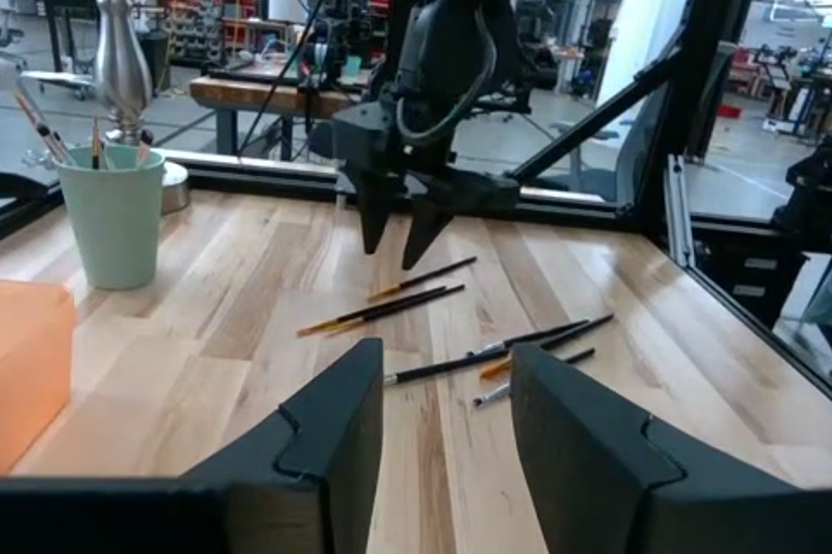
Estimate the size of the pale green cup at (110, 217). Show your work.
True size ≈ 12.4 cm
Endpoints: (110, 145), (110, 289)
Size in pixels = 289 - 145 = 144 px
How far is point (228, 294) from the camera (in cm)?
49.6
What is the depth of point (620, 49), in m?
3.924
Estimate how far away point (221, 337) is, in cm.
43.2
